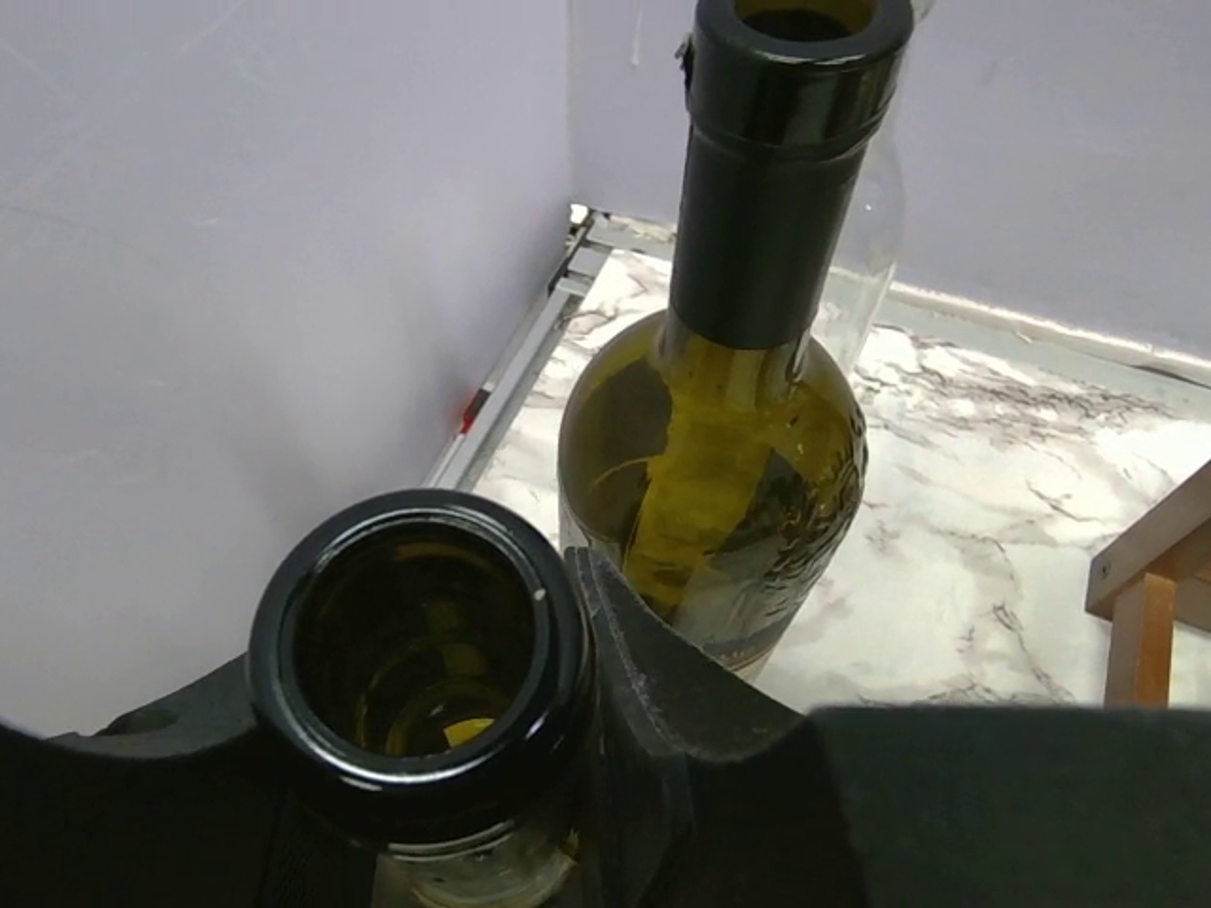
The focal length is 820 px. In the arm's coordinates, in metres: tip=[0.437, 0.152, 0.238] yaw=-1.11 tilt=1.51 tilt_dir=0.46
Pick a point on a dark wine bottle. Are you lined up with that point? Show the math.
Dark wine bottle: at (710, 445)
Going straight down, the gripper lands at: (525, 834)
Error right in the image ≈ 0.046 m
Error up in the image ≈ 0.031 m
Image right, in the arm's axes = (cos(yaw), sin(yaw)) = (cos(-1.11), sin(-1.11)) = (0.445, -0.896)
Image up, in the arm's axes = (-sin(yaw), cos(yaw)) = (0.896, 0.445)
Move = error right × image right + error up × image up = 0.046 × (0.445, -0.896) + 0.031 × (0.896, 0.445) = (0.048, -0.027) m
Goal = tip + move = (0.437, 0.152) + (0.048, -0.027) = (0.485, 0.125) m
Distance to move = √(0.048² + (-0.027)²) = 0.055 m
Lined up (within 0.02 m)? 0.055 ≥ 0.02, so no
